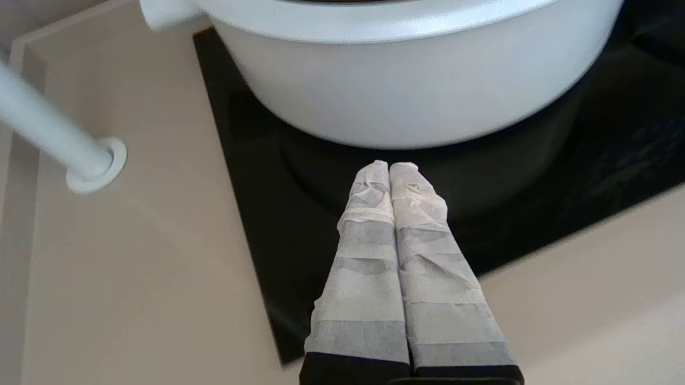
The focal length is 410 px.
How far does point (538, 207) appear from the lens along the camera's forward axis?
26.3cm

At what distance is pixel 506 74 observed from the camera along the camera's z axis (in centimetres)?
23.3

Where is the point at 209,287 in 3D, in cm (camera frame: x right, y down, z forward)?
(-9.2, 6.6, 28.3)

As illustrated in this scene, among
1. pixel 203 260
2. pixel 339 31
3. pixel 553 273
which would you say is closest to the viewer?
pixel 339 31

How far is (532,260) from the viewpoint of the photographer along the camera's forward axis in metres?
0.249

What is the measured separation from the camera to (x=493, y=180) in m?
0.279

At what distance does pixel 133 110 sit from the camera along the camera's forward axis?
1.294 ft

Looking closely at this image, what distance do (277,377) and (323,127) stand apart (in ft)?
0.553

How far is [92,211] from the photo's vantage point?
339 millimetres

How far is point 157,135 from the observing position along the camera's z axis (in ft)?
1.212

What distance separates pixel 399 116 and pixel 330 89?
47 millimetres

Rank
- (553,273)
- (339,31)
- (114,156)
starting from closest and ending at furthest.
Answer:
(339,31) → (553,273) → (114,156)

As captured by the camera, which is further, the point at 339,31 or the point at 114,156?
the point at 114,156

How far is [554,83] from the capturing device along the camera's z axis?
0.870ft

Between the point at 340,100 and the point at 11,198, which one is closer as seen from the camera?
the point at 340,100

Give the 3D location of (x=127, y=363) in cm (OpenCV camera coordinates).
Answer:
(-14.1, 11.3, 26.7)

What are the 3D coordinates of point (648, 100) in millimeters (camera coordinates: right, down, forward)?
(221, -67, 286)

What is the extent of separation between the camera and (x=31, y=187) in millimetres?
363

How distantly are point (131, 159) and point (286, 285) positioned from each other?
19.6 cm

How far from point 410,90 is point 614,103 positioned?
6.58 inches

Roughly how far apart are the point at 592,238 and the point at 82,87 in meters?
0.481

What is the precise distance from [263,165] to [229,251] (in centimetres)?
7.4

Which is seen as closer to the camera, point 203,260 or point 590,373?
point 590,373
